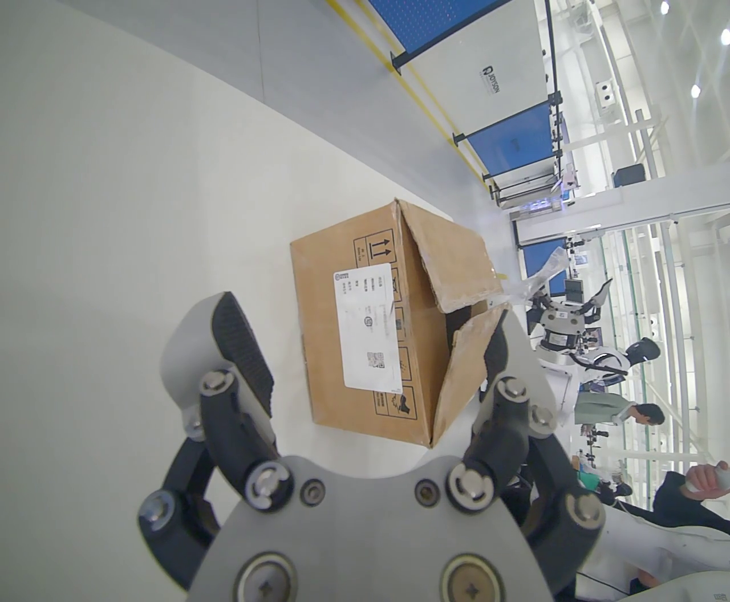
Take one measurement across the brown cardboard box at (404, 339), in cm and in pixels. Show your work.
Physical span ≈ 23.5 cm
Edge pixels: (388, 205), (417, 443)
Span in the image = √((417 - 388)² + (443 - 205)²) = 240 px
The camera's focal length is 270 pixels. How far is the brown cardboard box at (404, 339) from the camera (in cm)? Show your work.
Distance = focal length · physical span / span in the image = 270 · 23.5 / 240 = 26.4 cm
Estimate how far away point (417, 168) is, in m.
2.19
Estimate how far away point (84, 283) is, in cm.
19.1
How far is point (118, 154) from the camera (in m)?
0.21
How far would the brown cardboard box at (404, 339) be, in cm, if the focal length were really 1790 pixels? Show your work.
Distance = focal length · physical span / span in the image = 1790 · 23.5 / 240 = 175.3 cm
